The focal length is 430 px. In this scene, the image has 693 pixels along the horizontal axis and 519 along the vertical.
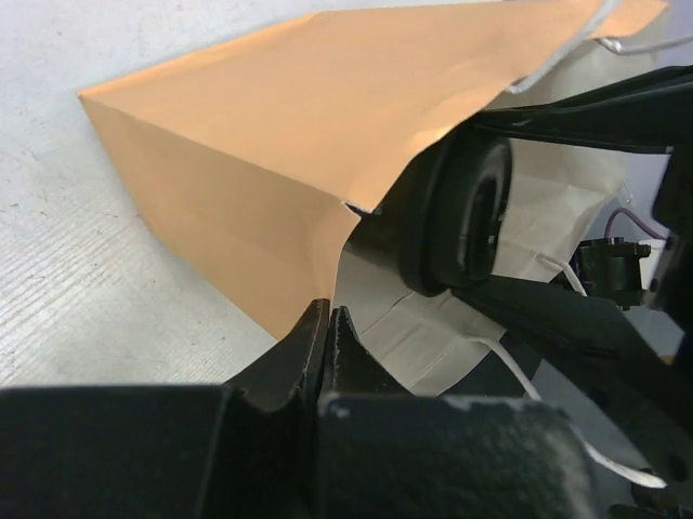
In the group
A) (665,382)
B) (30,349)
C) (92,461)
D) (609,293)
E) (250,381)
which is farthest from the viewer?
(609,293)

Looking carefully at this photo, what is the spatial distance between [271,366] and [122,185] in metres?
0.305

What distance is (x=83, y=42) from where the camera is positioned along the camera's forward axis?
32.8 centimetres

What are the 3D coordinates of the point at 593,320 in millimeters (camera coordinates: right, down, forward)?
(104, 23, 175)

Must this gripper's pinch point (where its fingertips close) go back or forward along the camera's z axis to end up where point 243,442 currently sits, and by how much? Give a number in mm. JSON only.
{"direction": "back", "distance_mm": 106}

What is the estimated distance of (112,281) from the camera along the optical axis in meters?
0.328

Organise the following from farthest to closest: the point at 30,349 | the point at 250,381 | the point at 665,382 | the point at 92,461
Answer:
the point at 30,349
the point at 665,382
the point at 250,381
the point at 92,461

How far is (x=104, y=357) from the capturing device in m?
0.322

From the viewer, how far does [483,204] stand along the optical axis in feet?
0.609

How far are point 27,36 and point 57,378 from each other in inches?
9.94

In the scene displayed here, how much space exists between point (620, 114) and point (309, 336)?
0.120 metres

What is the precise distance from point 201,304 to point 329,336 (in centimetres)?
27.7

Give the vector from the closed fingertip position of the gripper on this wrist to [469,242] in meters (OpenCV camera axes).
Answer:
(0.058, -0.026, 0.033)

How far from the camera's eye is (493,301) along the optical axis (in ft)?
0.625

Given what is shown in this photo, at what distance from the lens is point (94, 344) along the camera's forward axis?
319mm

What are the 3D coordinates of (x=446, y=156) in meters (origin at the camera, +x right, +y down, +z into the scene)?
(0.041, -0.043, 0.168)

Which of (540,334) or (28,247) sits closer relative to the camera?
(540,334)

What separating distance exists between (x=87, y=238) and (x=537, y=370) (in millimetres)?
549

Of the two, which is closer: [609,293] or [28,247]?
[28,247]

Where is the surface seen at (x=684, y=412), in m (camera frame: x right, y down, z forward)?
(0.106, 0.046, 0.131)

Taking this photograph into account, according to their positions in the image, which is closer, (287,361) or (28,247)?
(287,361)

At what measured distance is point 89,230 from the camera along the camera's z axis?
32.2 cm

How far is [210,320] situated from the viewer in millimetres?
364

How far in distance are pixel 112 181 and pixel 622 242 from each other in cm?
50.7

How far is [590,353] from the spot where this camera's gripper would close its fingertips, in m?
0.100

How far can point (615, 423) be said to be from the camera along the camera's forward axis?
0.151m

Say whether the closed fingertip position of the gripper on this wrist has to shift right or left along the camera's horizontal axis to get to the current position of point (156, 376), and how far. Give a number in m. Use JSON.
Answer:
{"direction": "left", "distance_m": 0.146}
